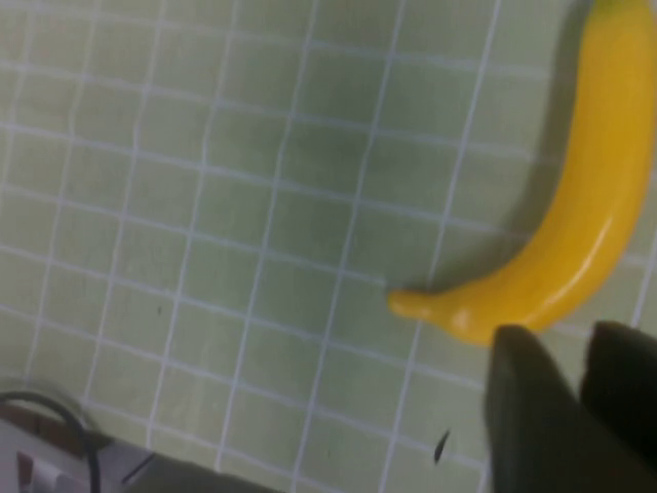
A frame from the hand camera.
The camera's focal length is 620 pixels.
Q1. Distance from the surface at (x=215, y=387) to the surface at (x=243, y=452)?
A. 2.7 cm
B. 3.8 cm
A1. B. 3.8 cm

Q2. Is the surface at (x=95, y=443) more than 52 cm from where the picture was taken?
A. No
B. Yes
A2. A. No

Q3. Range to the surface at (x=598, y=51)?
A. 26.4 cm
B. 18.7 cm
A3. A. 26.4 cm

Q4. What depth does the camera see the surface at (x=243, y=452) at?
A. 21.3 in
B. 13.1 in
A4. B. 13.1 in

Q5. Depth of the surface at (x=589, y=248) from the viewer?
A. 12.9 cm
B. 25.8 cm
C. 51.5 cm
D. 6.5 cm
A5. B. 25.8 cm

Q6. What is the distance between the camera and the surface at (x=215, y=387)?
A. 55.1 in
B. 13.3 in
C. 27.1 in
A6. B. 13.3 in

